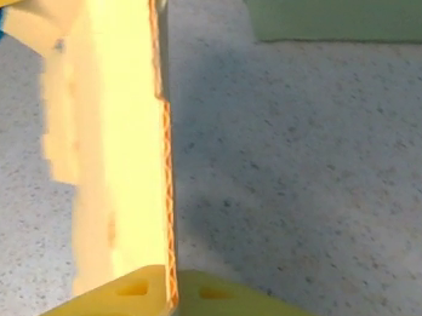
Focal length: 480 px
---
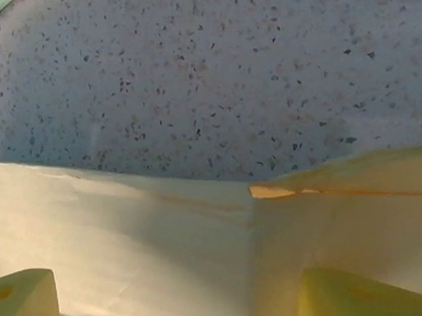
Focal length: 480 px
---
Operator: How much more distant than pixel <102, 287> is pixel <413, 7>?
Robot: 1.9 inches
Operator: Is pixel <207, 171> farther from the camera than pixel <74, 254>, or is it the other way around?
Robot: pixel <207, 171>
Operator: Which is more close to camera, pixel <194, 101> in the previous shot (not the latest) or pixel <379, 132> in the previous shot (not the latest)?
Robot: pixel <379, 132> in the previous shot (not the latest)
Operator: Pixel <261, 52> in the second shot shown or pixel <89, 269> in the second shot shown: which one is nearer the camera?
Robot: pixel <89, 269> in the second shot shown
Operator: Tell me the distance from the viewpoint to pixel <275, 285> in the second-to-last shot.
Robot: 12.5 inches
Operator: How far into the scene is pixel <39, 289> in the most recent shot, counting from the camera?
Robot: 3.3 inches
